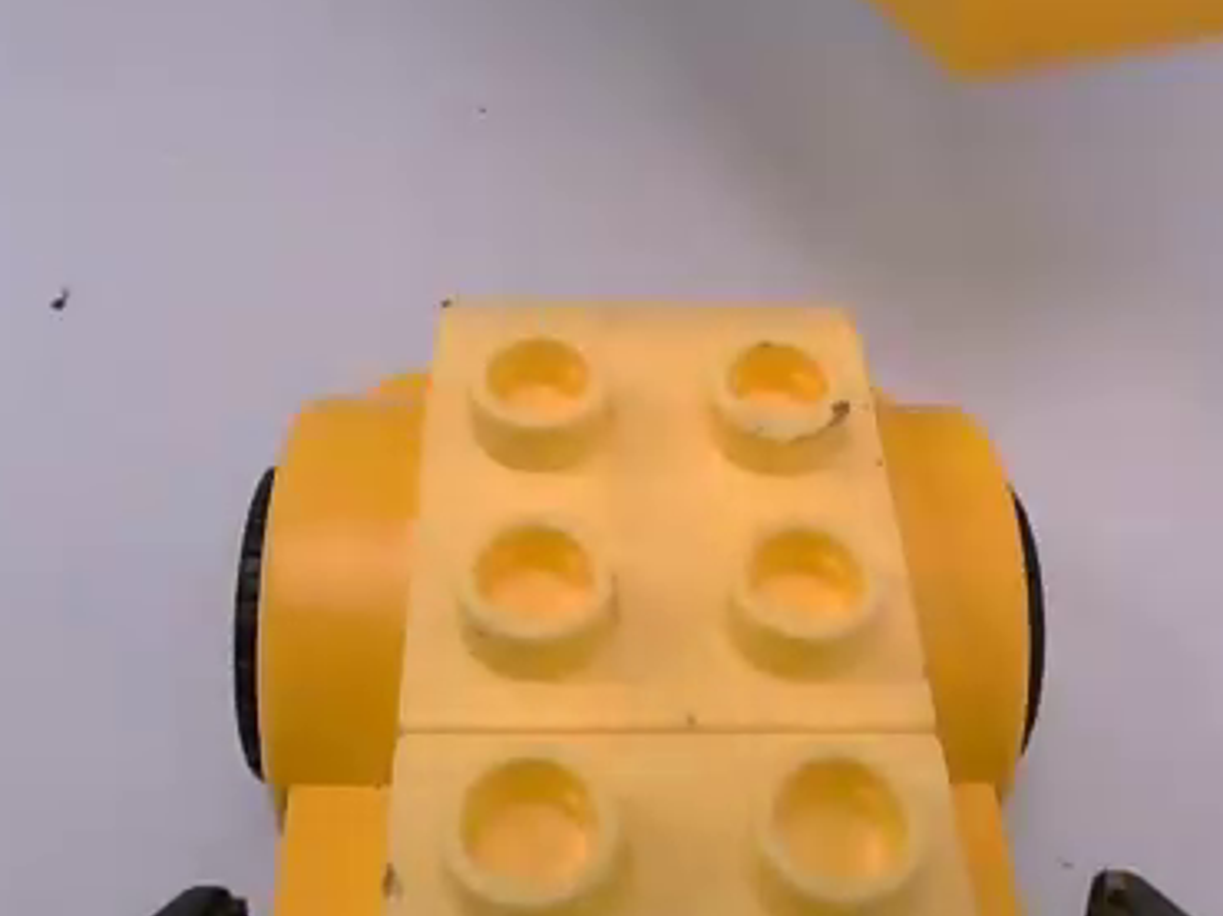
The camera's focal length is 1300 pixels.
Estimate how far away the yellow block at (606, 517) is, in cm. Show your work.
Physical span ≈ 3.0 cm
Edge pixels: (416, 519), (892, 516)
Apparent span = √((892 - 416)² + (519 - 516)²) = 476 px
Distance from the camera = focal length · physical span / apparent span = 1300 · 3.0 / 476 = 8.2 cm
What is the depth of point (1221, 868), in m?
0.11
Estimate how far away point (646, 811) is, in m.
0.07
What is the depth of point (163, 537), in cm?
13.0
